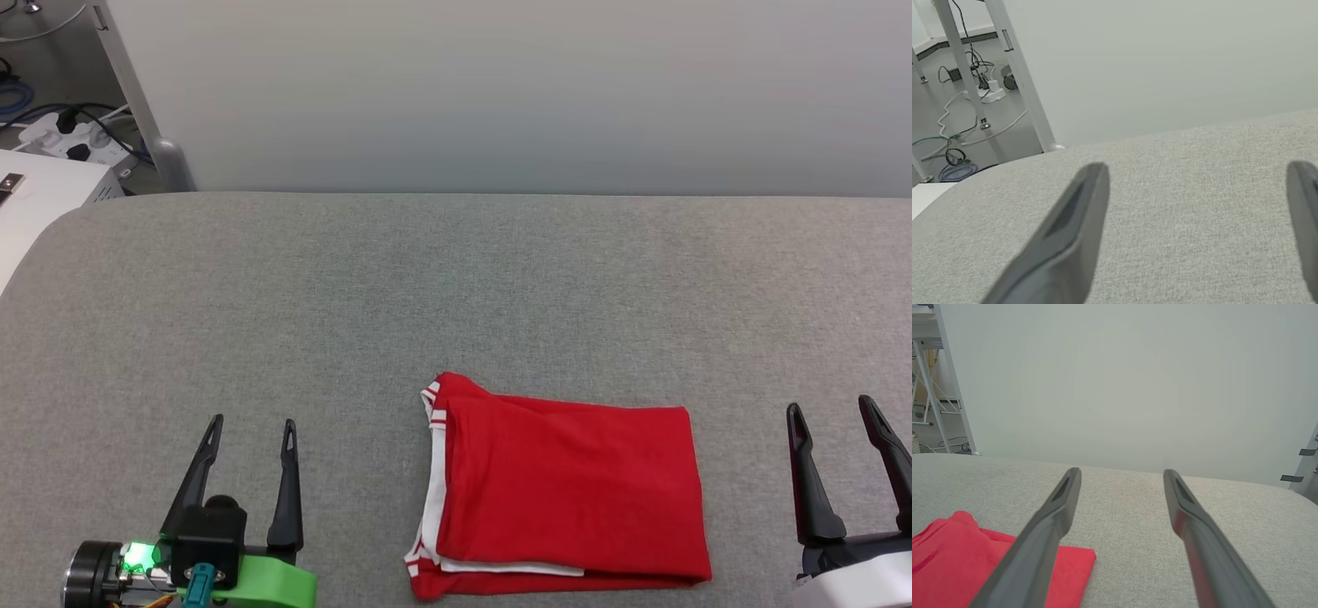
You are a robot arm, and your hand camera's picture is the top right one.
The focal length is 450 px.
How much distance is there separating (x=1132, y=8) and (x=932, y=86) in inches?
85.77

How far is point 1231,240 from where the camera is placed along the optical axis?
30.2 cm

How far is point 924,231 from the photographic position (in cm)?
46.5

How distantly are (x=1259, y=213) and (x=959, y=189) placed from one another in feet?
1.183

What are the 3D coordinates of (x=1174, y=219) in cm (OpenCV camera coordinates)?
(4.6, 5.1, 34.2)

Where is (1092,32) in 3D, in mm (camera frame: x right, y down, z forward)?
(-33, -187, 709)

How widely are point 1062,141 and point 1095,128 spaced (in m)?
0.071

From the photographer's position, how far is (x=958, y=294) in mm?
350

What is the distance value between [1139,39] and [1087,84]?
121 mm

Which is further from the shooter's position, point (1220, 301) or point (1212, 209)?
point (1212, 209)

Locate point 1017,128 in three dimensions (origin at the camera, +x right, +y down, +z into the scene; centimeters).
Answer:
(-35.5, -9.0, 172.8)

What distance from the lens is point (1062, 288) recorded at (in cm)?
8.0

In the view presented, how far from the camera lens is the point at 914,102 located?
7.860ft

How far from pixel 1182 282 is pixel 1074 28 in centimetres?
52.0

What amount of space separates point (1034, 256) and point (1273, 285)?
0.716 ft

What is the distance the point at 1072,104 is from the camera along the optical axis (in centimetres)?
78.6

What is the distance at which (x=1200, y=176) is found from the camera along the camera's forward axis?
383 millimetres

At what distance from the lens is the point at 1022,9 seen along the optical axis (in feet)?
2.344

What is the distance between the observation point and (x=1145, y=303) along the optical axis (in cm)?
28.0
